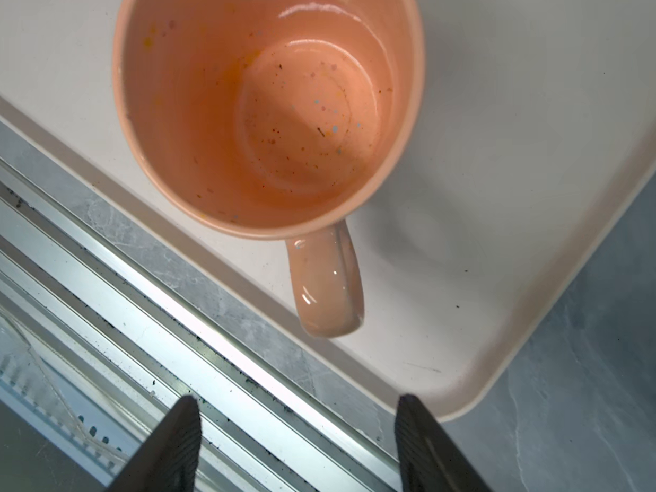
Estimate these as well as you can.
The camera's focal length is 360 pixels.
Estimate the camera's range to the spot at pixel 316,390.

roughly 0.214 meters

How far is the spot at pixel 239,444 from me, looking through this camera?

roughly 0.226 meters

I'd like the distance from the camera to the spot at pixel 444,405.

roughly 0.198 meters

